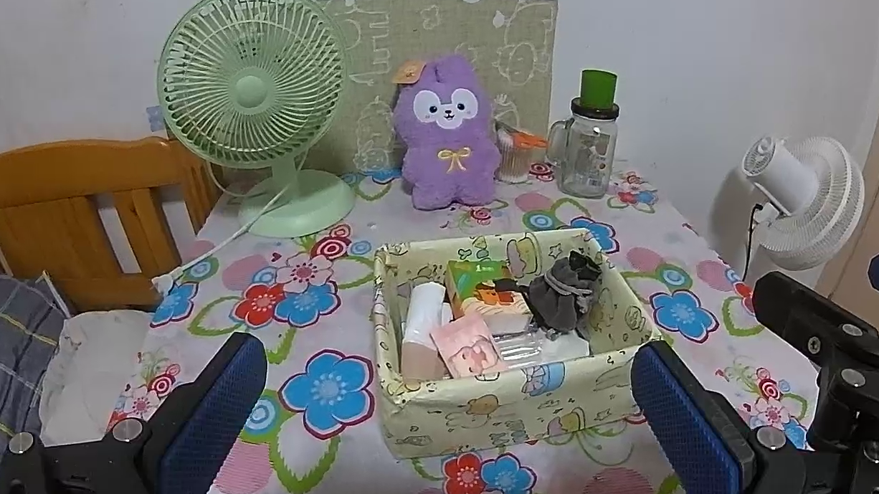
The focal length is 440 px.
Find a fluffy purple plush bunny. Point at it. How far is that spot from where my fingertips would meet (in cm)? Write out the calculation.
Where the fingertips would meet: at (445, 326), depth ≈ 13.1 cm
Fluffy purple plush bunny: at (449, 143), depth ≈ 59.4 cm
Ahead = object depth - fingertip depth = 59.4 - 13.1 = 46.3 cm
Right of the fingertips ≈ 0.5 cm
Down from the fingertips ≈ -12.7 cm
Straight-line distance = sqrt(ahead^2 + right^2 + down^2) = sqrt(46.3^2 + 0.5^2 + (-12.7)^2) = 48.0 cm
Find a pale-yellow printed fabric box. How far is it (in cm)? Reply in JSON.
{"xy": [513, 419], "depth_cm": 27.4}
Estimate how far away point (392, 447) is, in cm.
28.2
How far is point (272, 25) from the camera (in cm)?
39.4
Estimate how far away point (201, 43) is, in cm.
38.3
